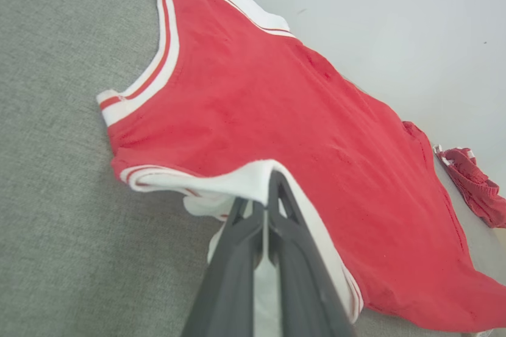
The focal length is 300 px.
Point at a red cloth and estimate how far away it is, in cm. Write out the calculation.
Position in the image: (478, 189)
Endpoints: (454, 148), (502, 227)
Size in the image = sqrt((502 - 454)**2 + (227 - 148)**2) = 92 px
Physical size ~ 16.3 cm
Depth = focal length * physical size / size in the image = 300 * 16.3 / 92 = 53.2 cm
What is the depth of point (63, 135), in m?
0.152
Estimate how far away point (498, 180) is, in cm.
101.5
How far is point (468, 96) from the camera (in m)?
0.758
